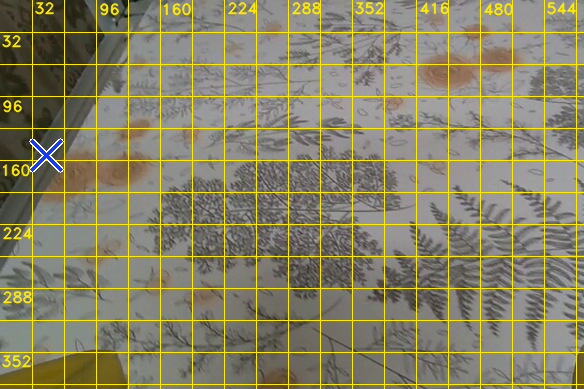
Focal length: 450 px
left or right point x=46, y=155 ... left
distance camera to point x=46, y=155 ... 0.359 m
